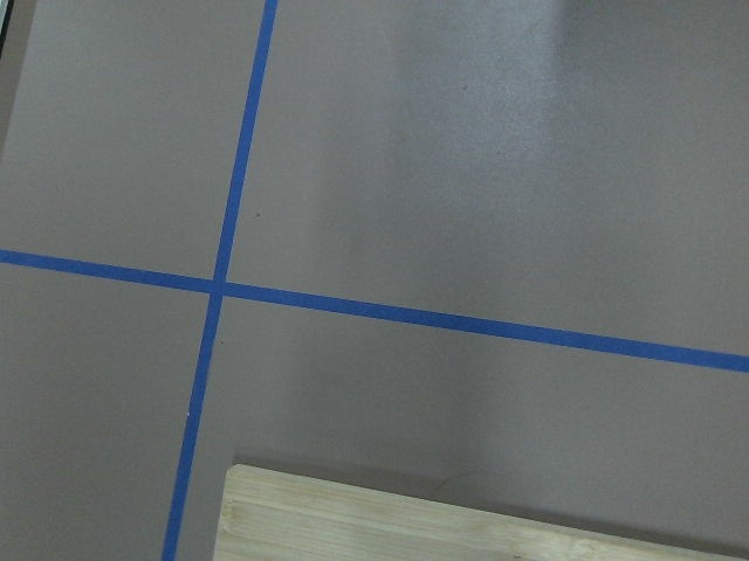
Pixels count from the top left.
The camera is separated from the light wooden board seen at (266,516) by 356 mm.
